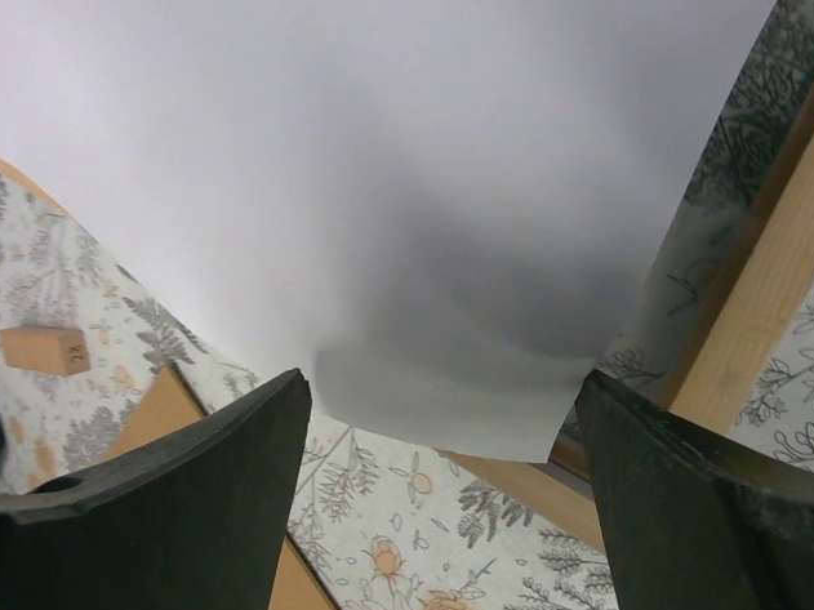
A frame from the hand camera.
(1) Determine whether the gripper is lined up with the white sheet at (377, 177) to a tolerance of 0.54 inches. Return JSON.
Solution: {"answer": false}
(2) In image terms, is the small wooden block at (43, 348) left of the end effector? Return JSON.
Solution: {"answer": true}
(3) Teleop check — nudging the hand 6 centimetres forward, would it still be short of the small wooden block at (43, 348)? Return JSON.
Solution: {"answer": true}
